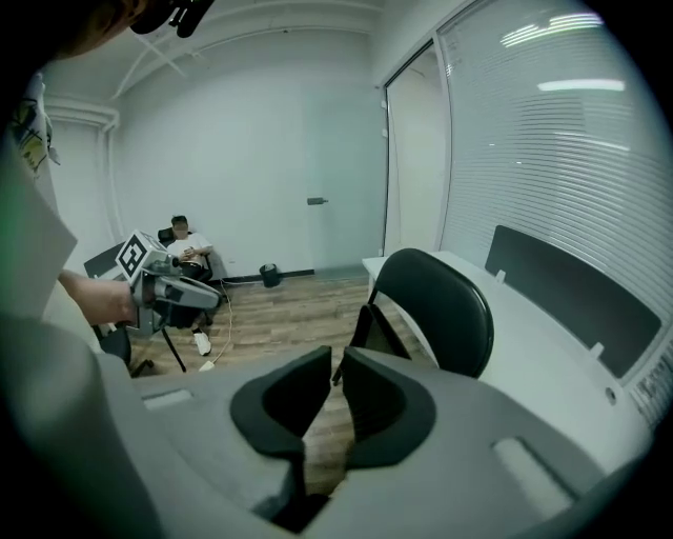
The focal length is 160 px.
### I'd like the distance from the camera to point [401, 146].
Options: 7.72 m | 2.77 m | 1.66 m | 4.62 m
1.66 m

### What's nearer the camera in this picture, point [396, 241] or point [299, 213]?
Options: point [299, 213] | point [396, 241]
point [299, 213]

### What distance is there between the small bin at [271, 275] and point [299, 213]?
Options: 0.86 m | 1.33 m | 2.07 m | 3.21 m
0.86 m

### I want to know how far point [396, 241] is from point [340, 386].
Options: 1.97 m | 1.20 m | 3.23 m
1.97 m

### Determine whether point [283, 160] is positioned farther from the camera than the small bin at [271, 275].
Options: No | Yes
No

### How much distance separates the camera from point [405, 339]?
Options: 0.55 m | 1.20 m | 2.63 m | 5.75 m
1.20 m

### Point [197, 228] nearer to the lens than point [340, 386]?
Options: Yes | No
No

